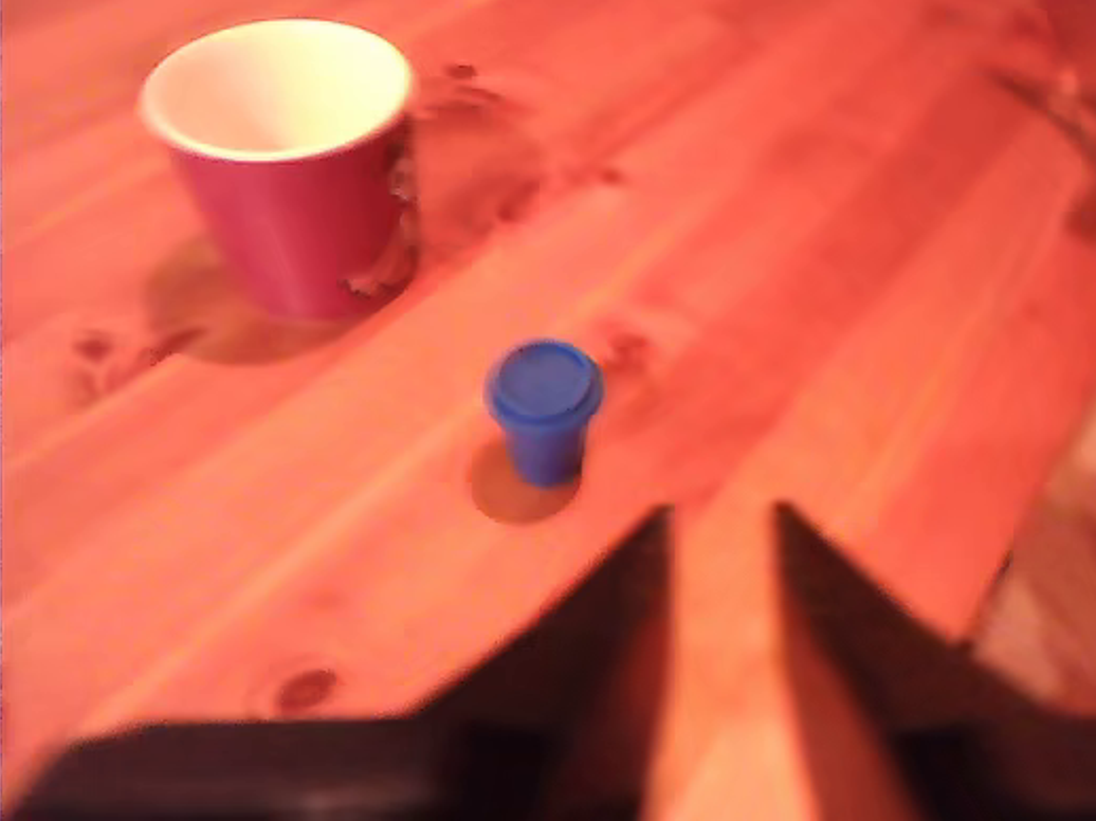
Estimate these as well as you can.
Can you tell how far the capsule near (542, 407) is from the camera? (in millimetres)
In camera coordinates, the capsule near (542, 407) has a depth of 286 mm.
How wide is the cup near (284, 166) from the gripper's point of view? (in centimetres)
The estimated width of the cup near (284, 166) is 7.9 cm.
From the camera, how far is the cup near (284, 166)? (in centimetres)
Seen from the camera, the cup near (284, 166) lies at a depth of 29.4 cm.
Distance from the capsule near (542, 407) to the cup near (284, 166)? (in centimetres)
The cup near (284, 166) and the capsule near (542, 407) sit about 10.9 cm from each other.
